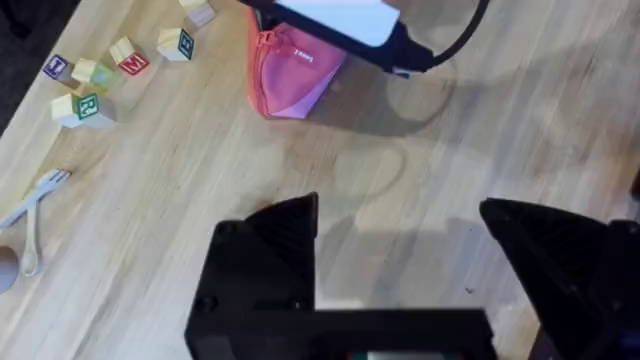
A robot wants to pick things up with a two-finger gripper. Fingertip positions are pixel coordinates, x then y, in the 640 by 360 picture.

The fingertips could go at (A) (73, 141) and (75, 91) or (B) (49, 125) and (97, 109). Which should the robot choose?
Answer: A

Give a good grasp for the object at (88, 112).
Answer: [[75, 135], [86, 93]]

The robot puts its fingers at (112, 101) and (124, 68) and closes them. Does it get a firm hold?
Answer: No

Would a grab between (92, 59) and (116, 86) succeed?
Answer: Yes

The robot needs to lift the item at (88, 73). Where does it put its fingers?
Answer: [[90, 94], [106, 62]]

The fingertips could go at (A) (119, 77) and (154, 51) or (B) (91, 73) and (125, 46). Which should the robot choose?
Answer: A

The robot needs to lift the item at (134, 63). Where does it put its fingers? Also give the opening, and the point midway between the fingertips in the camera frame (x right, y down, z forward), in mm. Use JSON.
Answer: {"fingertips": [[118, 70], [150, 48]], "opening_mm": 52, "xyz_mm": [-242, -165, 484]}

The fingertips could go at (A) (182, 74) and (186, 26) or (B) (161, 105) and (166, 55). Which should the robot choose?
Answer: A

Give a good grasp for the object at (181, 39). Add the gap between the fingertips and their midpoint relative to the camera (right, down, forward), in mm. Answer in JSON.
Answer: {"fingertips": [[154, 51], [206, 49]], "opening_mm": 74, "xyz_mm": [-177, -174, 472]}

